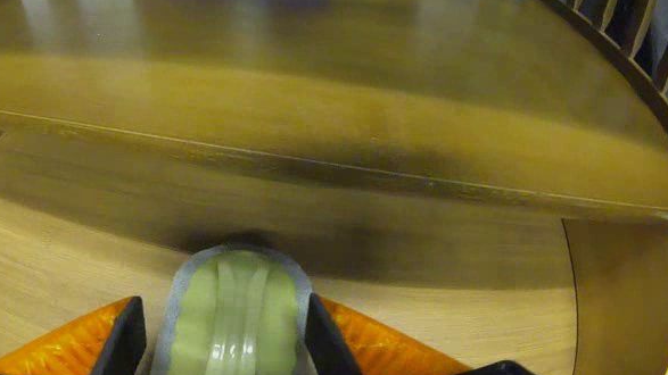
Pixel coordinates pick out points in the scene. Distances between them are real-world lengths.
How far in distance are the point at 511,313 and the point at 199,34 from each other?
10.99 inches

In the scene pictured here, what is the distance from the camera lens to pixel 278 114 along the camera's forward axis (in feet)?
0.45

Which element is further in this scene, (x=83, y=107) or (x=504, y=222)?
(x=504, y=222)

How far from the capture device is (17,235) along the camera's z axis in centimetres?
17.8

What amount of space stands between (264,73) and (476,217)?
0.20m

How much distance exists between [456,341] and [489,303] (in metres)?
0.04

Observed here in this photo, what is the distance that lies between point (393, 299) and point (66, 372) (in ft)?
0.59

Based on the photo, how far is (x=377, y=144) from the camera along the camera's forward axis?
0.14 m

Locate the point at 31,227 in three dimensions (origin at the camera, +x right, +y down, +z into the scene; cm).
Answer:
(-19.5, 3.6, 18.5)

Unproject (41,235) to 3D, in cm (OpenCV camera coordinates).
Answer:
(-18.4, 4.2, 18.5)

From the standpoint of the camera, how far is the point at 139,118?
0.412 feet

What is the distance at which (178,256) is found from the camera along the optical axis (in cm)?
20.2

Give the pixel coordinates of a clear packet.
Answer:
(230, 349)

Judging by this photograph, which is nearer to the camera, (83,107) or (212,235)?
(83,107)

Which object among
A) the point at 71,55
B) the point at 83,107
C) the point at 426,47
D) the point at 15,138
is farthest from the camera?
the point at 15,138

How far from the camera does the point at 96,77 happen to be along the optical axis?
0.14m

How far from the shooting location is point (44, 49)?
14.6cm

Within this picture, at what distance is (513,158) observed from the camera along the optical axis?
142 mm

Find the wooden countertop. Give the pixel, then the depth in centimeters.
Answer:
[294,76], 15.6 centimeters
